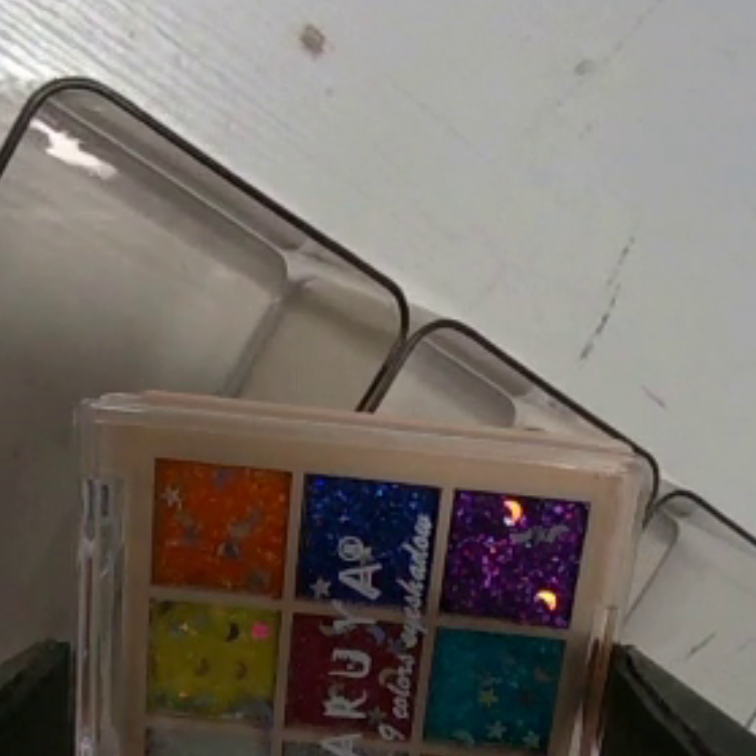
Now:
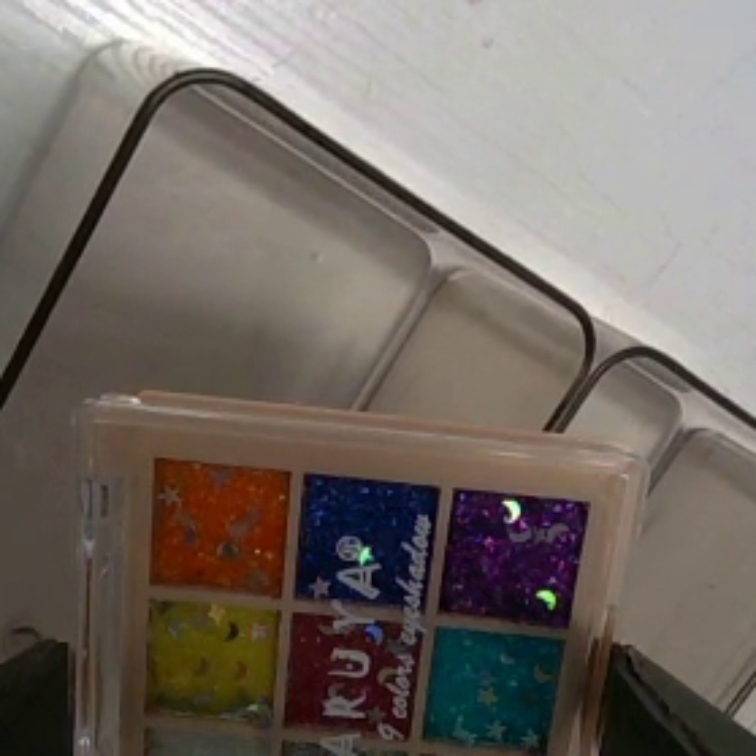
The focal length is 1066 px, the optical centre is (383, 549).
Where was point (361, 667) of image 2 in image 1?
moved
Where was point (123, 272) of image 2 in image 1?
[16, 273]
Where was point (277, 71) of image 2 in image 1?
[149, 109]
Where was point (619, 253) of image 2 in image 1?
[451, 273]
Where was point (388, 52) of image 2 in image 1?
[244, 96]
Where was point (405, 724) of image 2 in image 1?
moved
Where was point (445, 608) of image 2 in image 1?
moved
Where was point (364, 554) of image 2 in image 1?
moved
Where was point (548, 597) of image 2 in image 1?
moved
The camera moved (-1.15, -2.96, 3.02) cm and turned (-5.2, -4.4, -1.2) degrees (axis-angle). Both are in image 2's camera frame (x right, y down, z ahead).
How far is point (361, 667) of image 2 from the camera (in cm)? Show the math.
Match in image 1: it moved, so can't triangulate
Estimated depth ≈ 13.6 cm
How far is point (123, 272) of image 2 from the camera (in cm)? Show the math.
Match in image 1: (16, 273)
Lens distortion: small
With the camera's turn undone = (16, 273) rotated by (5.2, 4.4, 1.2) degrees = (103, 168)
Shift in y = 168 - 272 = -104 px
Pixels from centre = 168 - 549 = -381 px
Depth = (focal length · move down - pixels from centre · move ahead) / shift = (1066 · (-2.96) - (-381) · 3.02) / (-104) = (-3155.36 - (-1150.62)) / (-104) = -2004.74 / (-104) = 19.3 cm
